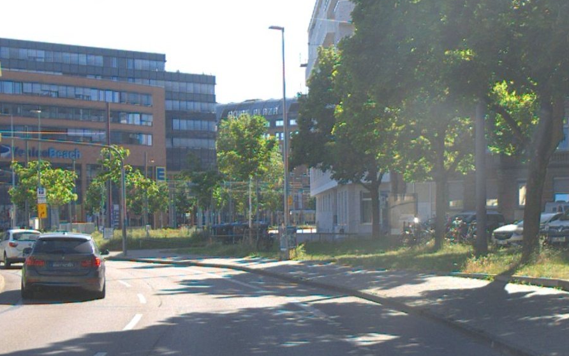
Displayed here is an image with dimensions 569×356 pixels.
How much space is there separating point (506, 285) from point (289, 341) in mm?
8733

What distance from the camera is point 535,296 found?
1865 cm

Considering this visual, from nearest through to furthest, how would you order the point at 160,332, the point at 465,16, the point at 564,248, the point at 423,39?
1. the point at 160,332
2. the point at 465,16
3. the point at 423,39
4. the point at 564,248

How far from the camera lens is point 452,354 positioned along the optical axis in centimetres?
1249

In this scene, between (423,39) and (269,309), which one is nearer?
(269,309)

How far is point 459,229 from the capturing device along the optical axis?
41.8 metres

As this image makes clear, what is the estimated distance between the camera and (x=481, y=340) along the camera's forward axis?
14.0 metres

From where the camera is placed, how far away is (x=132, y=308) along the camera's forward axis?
760 inches

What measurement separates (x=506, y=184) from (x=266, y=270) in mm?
39755

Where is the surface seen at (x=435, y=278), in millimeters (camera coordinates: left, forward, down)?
(-3657, 24945, 2319)

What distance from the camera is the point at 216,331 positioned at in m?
15.0

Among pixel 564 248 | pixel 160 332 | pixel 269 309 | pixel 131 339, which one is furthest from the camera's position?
pixel 564 248

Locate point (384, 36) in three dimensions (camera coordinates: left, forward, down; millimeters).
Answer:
(-2066, 21412, -2764)

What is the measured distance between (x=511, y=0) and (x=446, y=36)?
1.28 metres

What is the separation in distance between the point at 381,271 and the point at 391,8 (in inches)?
370

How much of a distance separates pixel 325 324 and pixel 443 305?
321 cm

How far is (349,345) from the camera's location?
1326 centimetres

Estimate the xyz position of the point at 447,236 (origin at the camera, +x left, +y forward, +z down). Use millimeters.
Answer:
(-6302, 39851, 2135)

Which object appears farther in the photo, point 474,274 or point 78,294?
point 474,274

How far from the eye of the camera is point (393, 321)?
55.4 ft

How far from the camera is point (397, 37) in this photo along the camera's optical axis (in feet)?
72.0

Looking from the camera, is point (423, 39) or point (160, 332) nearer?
point (160, 332)

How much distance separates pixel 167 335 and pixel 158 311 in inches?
165
